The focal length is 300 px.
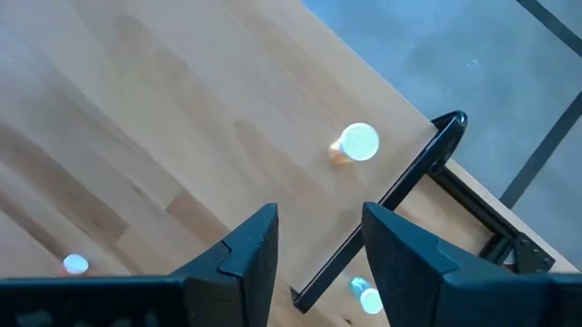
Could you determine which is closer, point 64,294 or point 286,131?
point 64,294

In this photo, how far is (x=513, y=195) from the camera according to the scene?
4.358 feet

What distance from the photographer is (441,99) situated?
4.365ft

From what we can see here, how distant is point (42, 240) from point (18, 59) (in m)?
0.243

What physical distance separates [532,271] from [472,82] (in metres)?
1.187

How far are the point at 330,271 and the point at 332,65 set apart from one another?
0.184 m

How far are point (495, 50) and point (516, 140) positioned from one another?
0.436 metres

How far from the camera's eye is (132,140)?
0.253m

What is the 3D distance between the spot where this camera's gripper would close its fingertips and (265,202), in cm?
15.4

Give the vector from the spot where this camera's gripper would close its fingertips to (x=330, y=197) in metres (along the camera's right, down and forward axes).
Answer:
(0.019, 0.011, 0.153)

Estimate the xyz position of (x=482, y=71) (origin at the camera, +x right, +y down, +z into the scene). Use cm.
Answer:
(86.4, -43.6, 136.4)

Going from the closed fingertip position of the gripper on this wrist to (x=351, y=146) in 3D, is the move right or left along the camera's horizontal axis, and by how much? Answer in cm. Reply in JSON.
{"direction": "right", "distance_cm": 2.7}

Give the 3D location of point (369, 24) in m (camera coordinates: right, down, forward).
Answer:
(0.327, -0.632, 1.325)

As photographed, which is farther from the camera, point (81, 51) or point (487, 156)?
point (487, 156)

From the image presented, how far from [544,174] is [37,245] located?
177.5cm

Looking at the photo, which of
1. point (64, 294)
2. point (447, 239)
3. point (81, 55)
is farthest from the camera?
point (447, 239)

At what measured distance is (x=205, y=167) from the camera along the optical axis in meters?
0.256

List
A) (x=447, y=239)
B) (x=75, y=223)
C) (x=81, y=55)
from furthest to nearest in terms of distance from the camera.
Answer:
(x=447, y=239), (x=75, y=223), (x=81, y=55)

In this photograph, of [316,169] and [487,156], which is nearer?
[316,169]

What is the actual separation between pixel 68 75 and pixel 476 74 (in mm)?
1549

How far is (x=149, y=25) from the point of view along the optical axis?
262 mm

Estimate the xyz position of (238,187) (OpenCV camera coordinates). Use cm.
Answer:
(-5.1, 2.0, 25.6)

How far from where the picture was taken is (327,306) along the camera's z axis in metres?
0.400

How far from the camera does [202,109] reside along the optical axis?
0.260 m

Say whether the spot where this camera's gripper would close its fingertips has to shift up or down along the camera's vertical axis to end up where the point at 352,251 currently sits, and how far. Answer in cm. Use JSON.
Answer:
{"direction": "down", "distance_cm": 5.5}

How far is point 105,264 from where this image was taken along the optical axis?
377 mm

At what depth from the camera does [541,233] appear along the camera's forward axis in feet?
4.369
